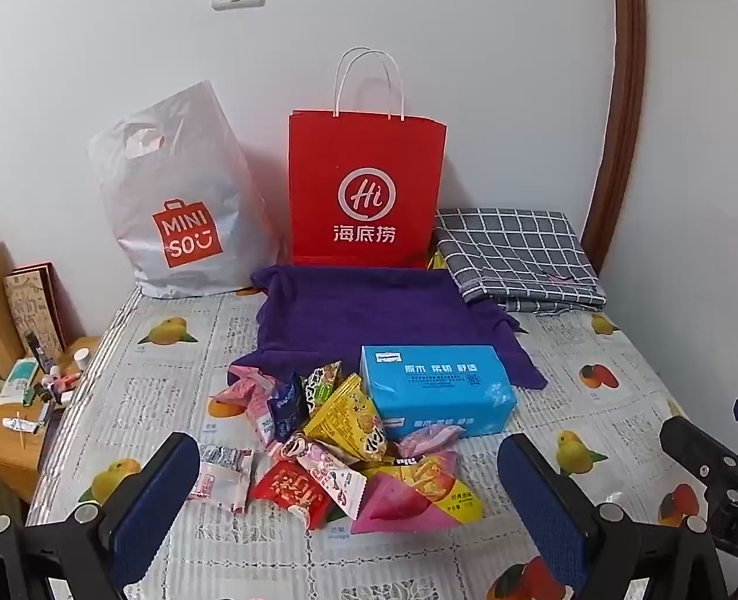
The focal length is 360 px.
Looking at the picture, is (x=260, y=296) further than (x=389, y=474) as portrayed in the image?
Yes

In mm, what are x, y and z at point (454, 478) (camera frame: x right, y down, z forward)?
(69, 138, 251)

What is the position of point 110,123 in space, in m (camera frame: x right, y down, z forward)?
(-0.462, -0.340, 0.471)

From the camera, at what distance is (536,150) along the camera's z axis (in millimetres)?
651

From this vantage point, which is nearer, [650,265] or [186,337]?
[186,337]

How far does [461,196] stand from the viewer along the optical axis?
0.685 m

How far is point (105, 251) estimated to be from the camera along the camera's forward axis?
0.595 m

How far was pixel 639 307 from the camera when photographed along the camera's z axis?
25.41 inches

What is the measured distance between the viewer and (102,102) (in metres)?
0.445

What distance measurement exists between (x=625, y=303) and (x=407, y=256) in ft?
1.826

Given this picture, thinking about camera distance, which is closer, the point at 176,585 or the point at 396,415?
the point at 176,585

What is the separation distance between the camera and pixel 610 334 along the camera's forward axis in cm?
55.6

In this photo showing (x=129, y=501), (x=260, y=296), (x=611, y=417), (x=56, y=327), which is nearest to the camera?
(x=129, y=501)

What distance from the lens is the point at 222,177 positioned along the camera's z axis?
43.0cm

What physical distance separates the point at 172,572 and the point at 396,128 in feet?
1.887

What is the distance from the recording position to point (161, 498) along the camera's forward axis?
2.79 inches

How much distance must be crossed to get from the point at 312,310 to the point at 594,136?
0.734 meters

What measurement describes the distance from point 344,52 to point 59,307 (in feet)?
2.723

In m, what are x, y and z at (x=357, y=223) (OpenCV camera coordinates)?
(-0.017, -0.118, 0.544)

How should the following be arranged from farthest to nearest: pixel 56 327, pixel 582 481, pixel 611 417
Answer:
pixel 56 327 → pixel 611 417 → pixel 582 481

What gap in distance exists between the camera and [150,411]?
0.334 metres

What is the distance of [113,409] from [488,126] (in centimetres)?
76.2

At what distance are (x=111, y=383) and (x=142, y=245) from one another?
0.716ft
